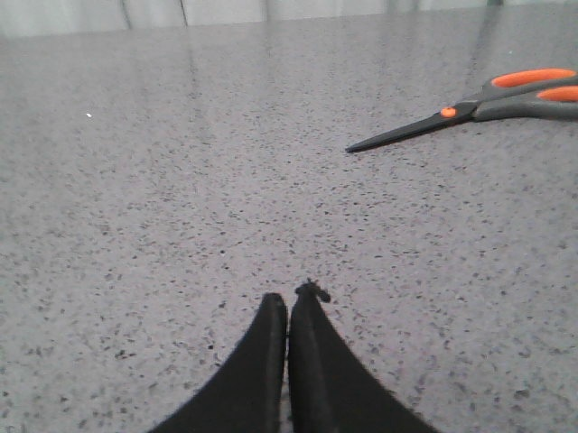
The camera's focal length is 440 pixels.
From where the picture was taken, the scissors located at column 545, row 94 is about 30.5 cm away.
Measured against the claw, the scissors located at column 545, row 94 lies right.
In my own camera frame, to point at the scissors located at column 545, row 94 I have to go up.
